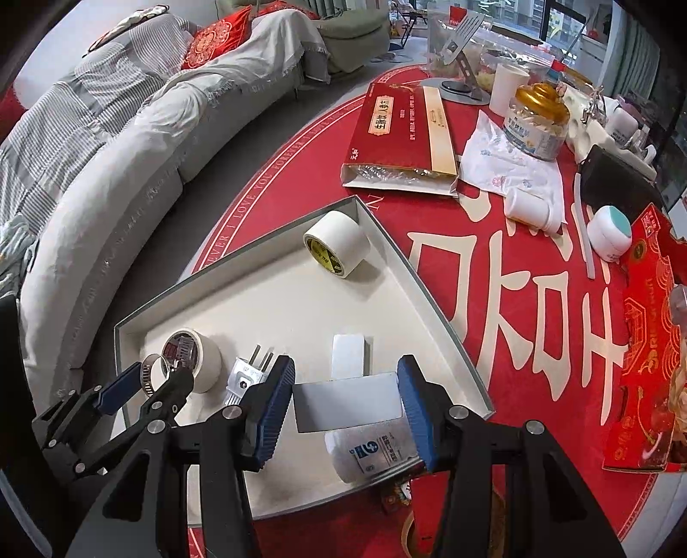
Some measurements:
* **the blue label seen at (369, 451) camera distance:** 13 centimetres
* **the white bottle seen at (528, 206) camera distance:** 21 centimetres
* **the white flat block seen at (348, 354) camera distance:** 19 centimetres
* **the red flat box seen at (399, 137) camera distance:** 28 centimetres
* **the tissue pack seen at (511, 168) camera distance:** 27 centimetres
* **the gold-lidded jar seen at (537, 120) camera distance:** 23 centimetres
